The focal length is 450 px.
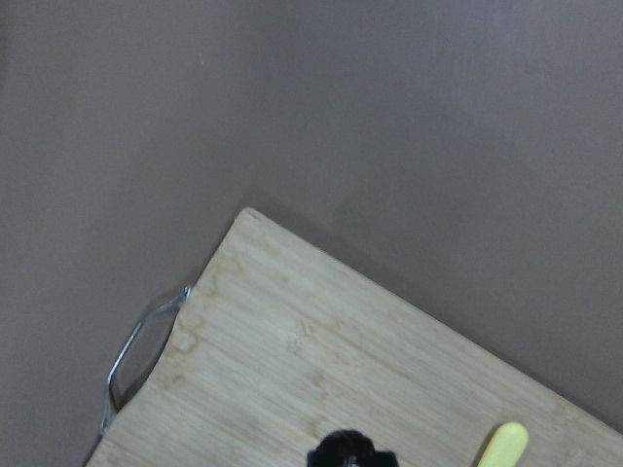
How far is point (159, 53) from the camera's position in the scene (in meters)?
0.28

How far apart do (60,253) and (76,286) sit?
24 millimetres

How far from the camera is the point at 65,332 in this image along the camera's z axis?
29.7 centimetres

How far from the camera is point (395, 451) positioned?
290mm

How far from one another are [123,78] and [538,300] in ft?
0.99

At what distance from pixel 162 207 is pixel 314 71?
0.426 feet

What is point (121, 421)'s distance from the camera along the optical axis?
11.32 inches

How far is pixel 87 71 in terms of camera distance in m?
0.28

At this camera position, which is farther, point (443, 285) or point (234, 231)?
point (443, 285)

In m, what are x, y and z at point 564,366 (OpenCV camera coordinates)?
(0.169, 0.090, 0.302)

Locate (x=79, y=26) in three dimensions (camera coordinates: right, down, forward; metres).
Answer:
(-0.144, -0.127, 0.276)

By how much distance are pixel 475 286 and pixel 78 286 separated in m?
0.26

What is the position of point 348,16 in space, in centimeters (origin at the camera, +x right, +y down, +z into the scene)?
(2.2, -13.3, 27.7)

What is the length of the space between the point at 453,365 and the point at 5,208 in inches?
11.93

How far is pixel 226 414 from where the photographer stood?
0.29m

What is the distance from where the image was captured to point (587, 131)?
286 mm

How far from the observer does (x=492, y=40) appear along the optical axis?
279mm

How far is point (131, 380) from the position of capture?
0.30 metres

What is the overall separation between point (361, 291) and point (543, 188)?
0.14 m
